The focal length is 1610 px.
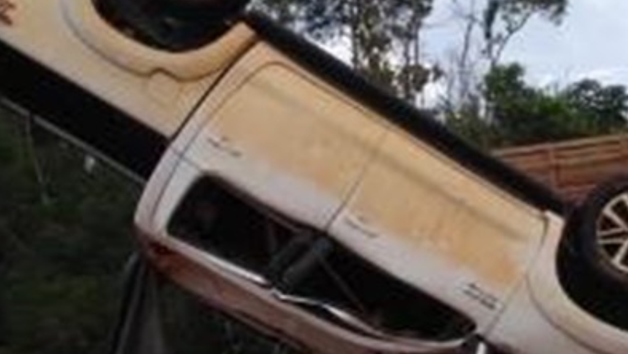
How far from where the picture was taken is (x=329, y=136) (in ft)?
27.6

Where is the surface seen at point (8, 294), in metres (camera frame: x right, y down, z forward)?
(-6.19, 2.39, 33.23)

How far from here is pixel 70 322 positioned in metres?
30.7

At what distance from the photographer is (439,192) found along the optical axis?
27.5 ft

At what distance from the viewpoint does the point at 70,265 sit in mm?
33441

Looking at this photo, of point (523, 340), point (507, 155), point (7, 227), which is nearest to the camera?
point (523, 340)

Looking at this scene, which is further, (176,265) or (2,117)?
(2,117)

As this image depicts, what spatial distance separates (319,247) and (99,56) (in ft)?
5.01

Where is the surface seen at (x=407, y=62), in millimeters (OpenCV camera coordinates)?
(1815, -2219, 31408)

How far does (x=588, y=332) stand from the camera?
8.31 metres

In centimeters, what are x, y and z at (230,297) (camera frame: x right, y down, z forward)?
(-45, 65, 874)

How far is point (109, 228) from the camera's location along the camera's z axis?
110ft

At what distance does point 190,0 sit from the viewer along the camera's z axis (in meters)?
8.42

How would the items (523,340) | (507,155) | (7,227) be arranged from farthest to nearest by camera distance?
(7,227) > (507,155) > (523,340)

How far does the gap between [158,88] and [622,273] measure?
2.61 m

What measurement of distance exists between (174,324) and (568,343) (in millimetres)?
14533

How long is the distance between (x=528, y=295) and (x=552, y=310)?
15 cm

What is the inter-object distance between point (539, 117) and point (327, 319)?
1488 cm

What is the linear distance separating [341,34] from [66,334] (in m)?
7.84

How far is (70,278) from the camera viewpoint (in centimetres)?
3242

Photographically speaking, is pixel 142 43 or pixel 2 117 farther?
pixel 2 117

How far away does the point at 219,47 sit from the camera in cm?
856

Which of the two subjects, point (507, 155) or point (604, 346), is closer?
point (604, 346)
